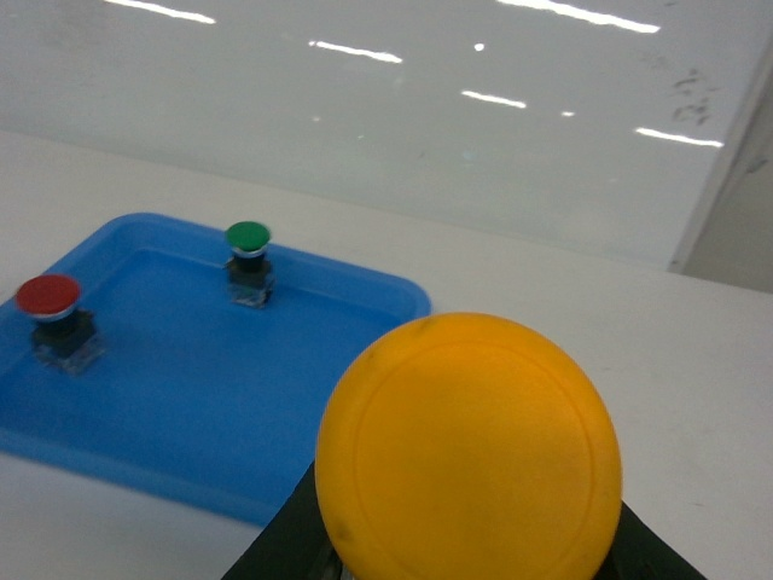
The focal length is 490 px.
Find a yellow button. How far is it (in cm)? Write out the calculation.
Pixel: (469, 445)
Endpoints: (317, 446), (619, 446)
Span in pixels = 619 - 317 = 302 px
Real span: about 4.2 cm
Distance = focal length * real span / span in pixels = 490 * 4.2 / 302 = 6.8 cm
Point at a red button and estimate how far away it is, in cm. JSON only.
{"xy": [48, 296], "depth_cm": 33.0}
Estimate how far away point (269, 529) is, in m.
0.066
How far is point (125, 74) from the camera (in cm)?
60.3
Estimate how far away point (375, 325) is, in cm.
45.9
